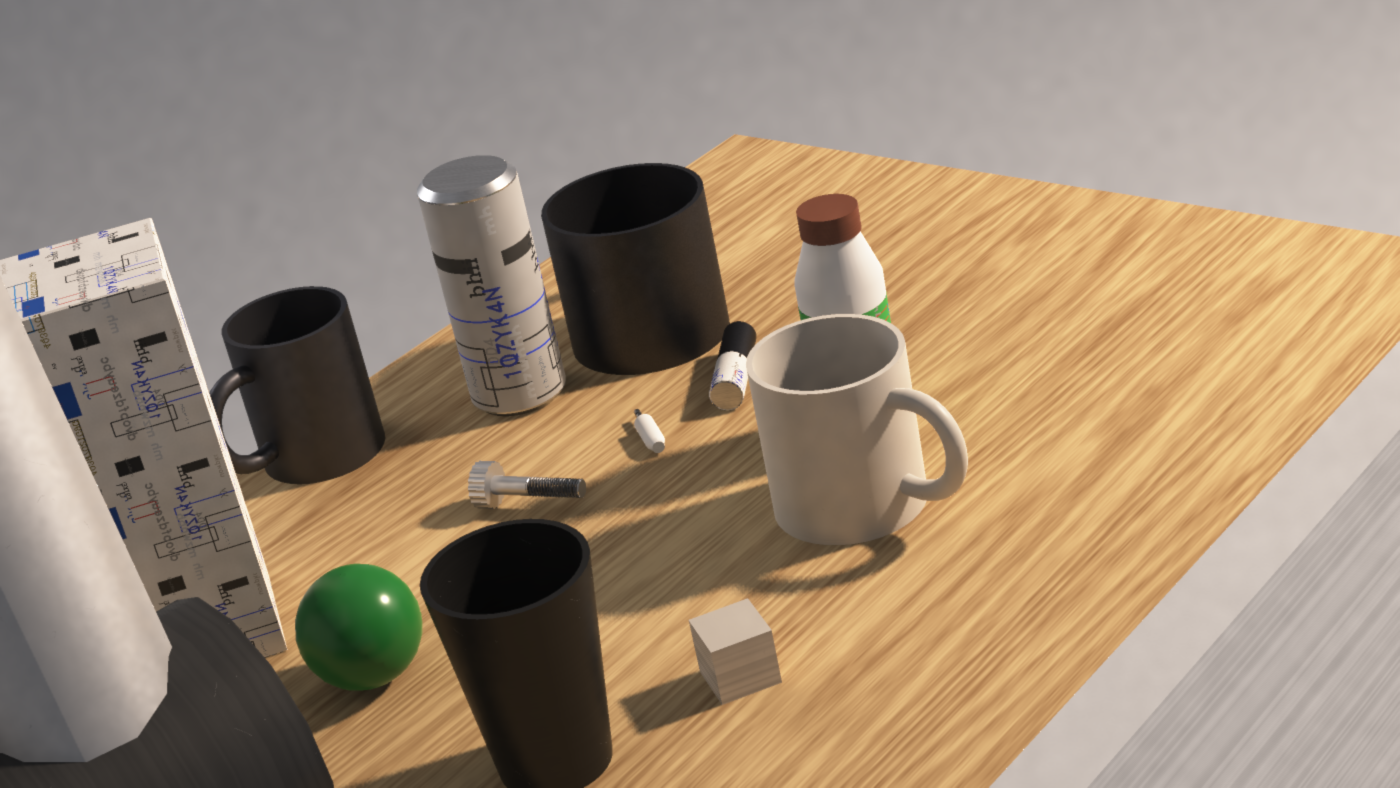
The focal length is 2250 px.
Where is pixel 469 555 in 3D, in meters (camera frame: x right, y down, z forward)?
(-0.095, 0.067, 0.926)

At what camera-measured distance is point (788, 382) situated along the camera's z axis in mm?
1080

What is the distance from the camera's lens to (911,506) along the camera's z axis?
1.054 meters

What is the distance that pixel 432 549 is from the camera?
1.111 m

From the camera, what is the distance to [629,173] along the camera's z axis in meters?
1.265

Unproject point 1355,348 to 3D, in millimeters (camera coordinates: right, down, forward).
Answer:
(326, -23, 1120)

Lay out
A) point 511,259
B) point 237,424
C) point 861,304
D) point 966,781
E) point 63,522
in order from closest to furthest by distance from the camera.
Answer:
point 63,522 < point 966,781 < point 861,304 < point 511,259 < point 237,424

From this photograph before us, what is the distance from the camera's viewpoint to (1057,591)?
3.241ft

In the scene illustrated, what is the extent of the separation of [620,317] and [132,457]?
0.312 metres

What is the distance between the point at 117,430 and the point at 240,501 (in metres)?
0.079

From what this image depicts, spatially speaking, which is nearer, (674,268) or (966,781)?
(966,781)

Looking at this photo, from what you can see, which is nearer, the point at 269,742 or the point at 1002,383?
the point at 269,742

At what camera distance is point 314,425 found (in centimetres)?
117.3

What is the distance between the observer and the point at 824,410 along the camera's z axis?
101.4 centimetres

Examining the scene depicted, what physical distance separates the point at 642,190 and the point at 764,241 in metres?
0.107

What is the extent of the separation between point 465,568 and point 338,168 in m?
2.704

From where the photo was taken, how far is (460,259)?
1.165 metres
